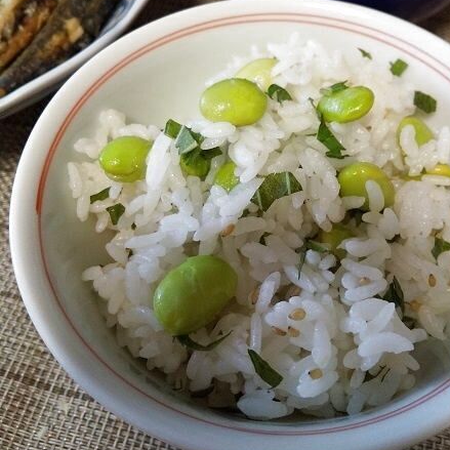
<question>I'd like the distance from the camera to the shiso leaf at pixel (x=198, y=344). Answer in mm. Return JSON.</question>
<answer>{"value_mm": 201}</answer>
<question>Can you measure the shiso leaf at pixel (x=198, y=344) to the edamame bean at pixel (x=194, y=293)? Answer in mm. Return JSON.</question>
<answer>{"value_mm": 15}</answer>
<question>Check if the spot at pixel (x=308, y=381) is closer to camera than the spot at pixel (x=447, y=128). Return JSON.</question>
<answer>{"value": true}</answer>
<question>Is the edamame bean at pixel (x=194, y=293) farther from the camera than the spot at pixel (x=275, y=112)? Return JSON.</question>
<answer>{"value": false}</answer>
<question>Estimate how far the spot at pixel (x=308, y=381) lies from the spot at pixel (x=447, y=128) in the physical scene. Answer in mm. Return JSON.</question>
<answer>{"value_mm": 79}</answer>
